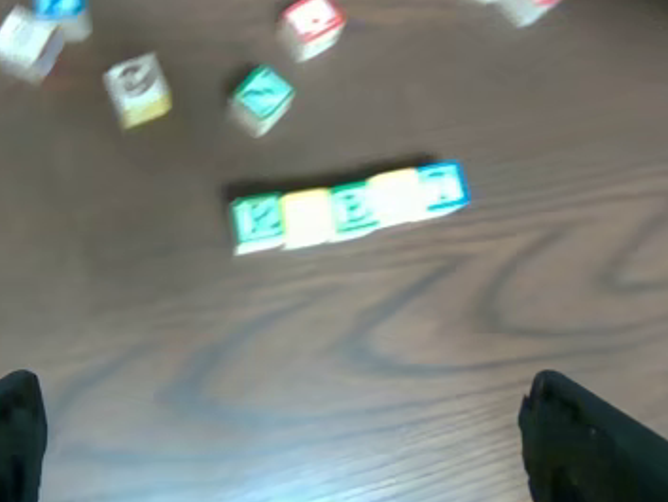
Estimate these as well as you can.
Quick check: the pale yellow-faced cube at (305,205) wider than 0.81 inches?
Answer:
Yes.
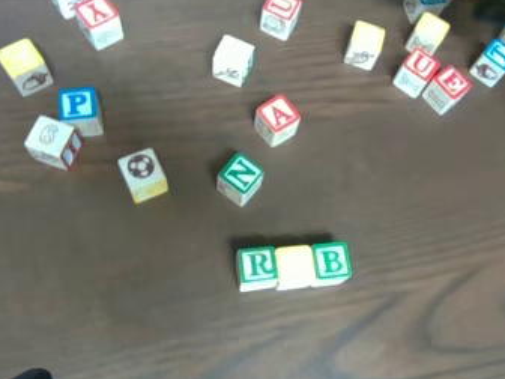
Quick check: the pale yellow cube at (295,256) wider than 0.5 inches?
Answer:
Yes.
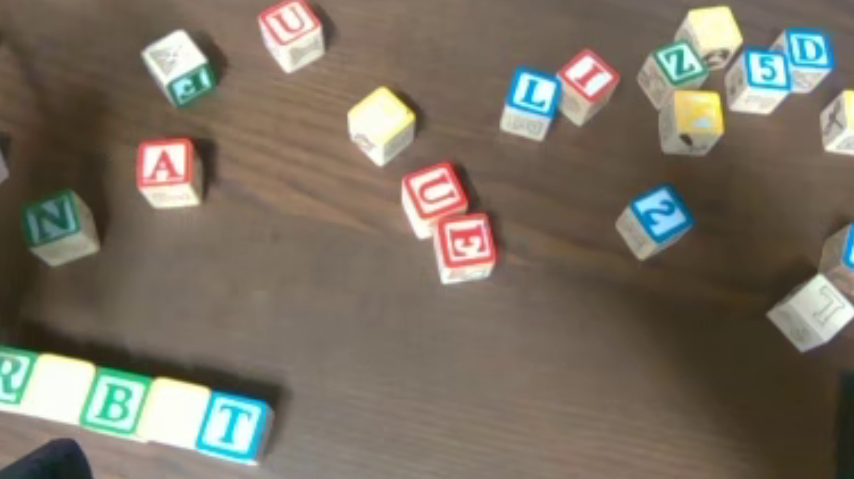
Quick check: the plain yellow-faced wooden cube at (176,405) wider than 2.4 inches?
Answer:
No.
